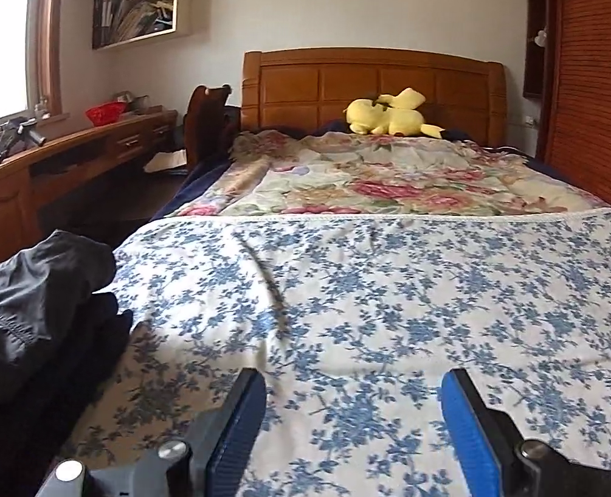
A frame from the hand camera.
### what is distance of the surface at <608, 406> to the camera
0.302 m

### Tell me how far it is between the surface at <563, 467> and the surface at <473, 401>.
0.034 m

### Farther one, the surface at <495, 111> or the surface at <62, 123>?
the surface at <495, 111>

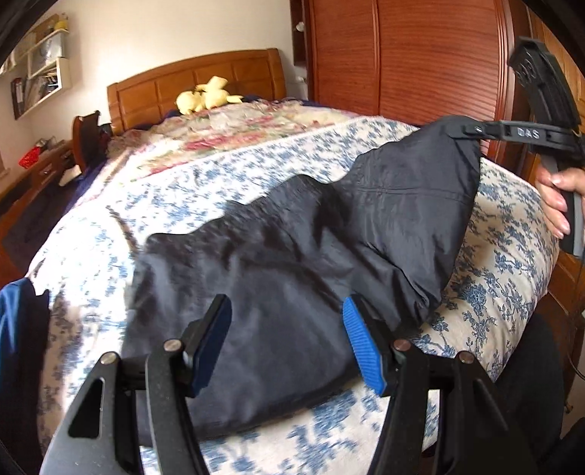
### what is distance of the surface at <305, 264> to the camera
0.277 m

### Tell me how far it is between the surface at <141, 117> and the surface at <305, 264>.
1.836 m

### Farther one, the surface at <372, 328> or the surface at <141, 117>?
the surface at <141, 117>

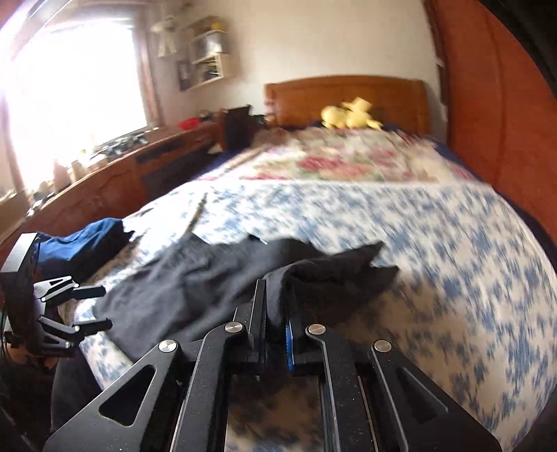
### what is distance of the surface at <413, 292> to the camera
0.306 m

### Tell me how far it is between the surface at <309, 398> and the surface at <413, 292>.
0.248 m

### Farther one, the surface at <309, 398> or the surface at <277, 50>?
the surface at <277, 50>

